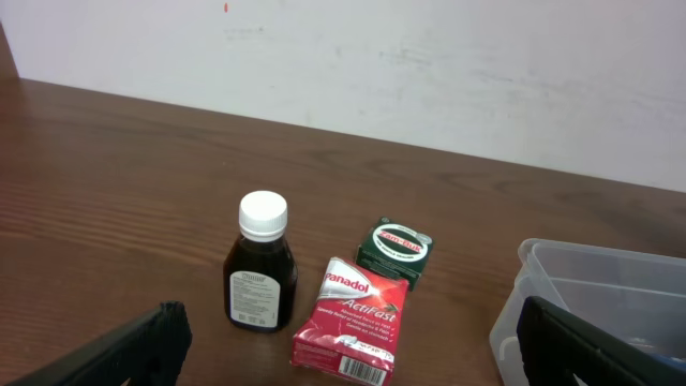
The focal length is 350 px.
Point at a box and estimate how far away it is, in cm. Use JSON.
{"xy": [393, 251], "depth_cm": 33.1}
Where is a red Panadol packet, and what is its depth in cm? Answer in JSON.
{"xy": [346, 338], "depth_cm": 23.7}
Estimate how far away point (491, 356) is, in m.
0.29
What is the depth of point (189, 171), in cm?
43.8
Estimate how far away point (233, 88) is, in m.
0.58
